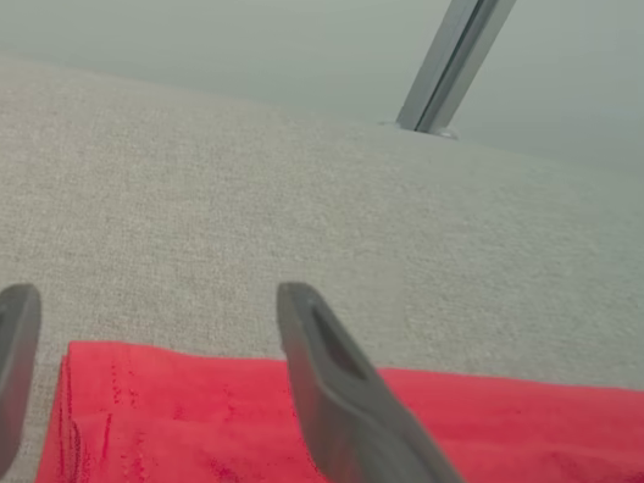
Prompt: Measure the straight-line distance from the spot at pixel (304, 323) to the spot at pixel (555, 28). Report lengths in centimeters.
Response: 72.1 centimeters.

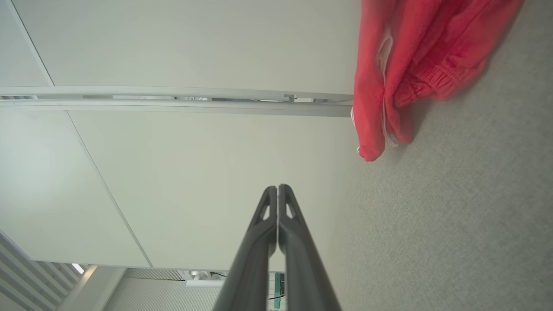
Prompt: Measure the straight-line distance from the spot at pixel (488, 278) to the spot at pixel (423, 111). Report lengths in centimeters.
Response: 14.5 centimeters.

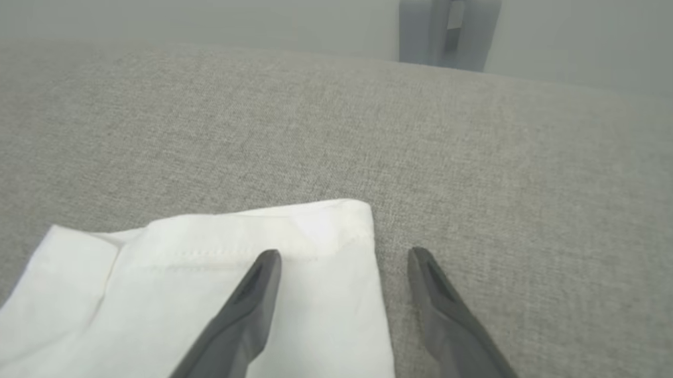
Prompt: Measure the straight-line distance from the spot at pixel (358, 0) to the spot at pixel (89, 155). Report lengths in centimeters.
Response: 35.5 centimeters.

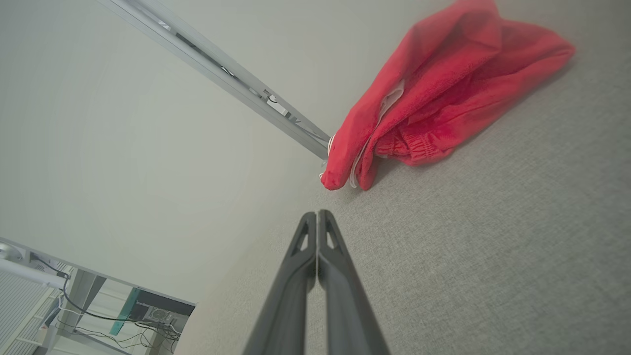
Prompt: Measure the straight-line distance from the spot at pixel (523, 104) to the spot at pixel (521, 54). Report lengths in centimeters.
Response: 3.6 centimeters.

